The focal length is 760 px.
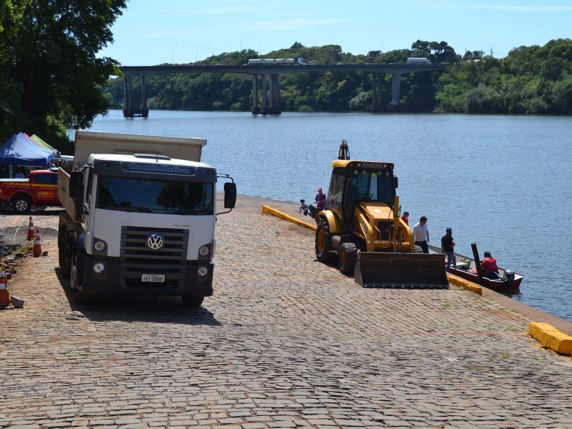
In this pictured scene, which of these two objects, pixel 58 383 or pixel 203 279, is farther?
pixel 203 279

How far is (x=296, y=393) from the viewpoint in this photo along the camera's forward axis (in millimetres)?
8767

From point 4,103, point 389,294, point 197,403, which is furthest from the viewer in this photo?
point 4,103

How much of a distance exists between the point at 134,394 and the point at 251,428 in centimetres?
164

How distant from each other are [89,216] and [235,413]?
6.66m

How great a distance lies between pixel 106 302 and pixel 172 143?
344 cm

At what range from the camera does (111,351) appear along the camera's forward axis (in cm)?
1039

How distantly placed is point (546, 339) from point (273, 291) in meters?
6.24

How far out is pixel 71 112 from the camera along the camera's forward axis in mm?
55675

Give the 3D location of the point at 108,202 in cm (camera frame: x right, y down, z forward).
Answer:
(-314, -21, 1339)

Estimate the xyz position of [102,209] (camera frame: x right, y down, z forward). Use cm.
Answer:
(-323, -8, 1331)

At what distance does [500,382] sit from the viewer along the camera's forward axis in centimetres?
1053

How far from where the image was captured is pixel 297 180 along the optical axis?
65.4 meters

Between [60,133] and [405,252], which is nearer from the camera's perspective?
[405,252]

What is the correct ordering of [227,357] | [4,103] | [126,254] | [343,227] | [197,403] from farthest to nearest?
[4,103], [343,227], [126,254], [227,357], [197,403]

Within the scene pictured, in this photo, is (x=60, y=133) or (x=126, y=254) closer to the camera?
(x=126, y=254)

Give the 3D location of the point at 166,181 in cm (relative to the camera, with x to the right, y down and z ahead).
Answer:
(-215, -59, 1365)

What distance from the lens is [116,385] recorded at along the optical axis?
8.76m

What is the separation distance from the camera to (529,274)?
3089cm

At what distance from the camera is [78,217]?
1459 centimetres

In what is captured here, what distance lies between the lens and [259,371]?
968cm

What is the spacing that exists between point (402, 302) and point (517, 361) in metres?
5.30

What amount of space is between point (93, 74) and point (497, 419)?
47128mm
